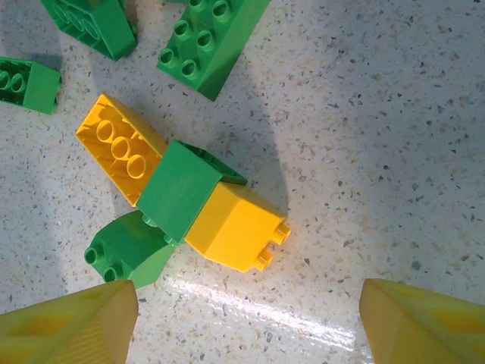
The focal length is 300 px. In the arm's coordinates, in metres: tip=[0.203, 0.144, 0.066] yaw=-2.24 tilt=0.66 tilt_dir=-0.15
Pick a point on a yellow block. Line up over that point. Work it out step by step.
Yellow block: at (231, 228)
Spot straight below the gripper: (290, 266)
Offset right in the picture ~ -0.018 m
Offset up in the picture ~ 0.019 m
Picture right, in the arm's axes = (cos(yaw), sin(yaw)) = (cos(-2.24), sin(-2.24)) = (-0.620, -0.784)
Picture up, in the arm's axes = (-sin(yaw), cos(yaw)) = (0.784, -0.620)
Move = offset right * picture right + offset up * picture up = -0.018 * (-0.620, -0.784) + 0.019 * (0.784, -0.620) = (0.026, 0.002) m
Target = tip + move = (0.203, 0.144) + (0.026, 0.002) = (0.229, 0.146) m
Distance to move = sqrt(0.026**2 + 0.002**2) = 0.026 m
Lined up already (within 0.02 m)? 0.026 >= 0.02, so no
